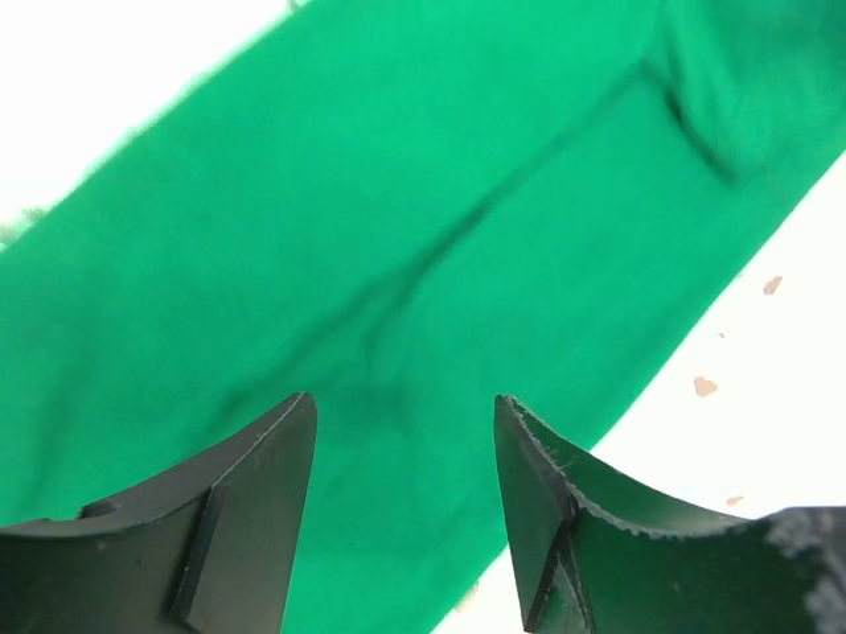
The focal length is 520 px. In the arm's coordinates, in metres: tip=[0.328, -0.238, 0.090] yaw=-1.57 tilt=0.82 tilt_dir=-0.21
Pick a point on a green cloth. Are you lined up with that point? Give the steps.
Green cloth: pixel (421, 210)
Where the gripper would land if lowered vertically: (370, 369)
Gap right in the image ≈ 0.021 m
Gap up in the image ≈ 0.069 m
Image right, in the arm's axes = (cos(yaw), sin(yaw)) = (cos(-1.57), sin(-1.57)) = (0.001, -1.000)
Image up, in the arm's axes = (-sin(yaw), cos(yaw)) = (1.000, 0.001)
Move = gap right * image right + gap up * image up = 0.021 * (0.001, -1.000) + 0.069 * (1.000, 0.001) = (0.069, -0.021) m
Goal = tip + move = (0.328, -0.238) + (0.069, -0.021) = (0.397, -0.259) m
Distance to move = sqrt(0.069^2 + (-0.021)^2) = 0.072 m
Lined up (within 0.02 m)? 0.072 >= 0.02, so no
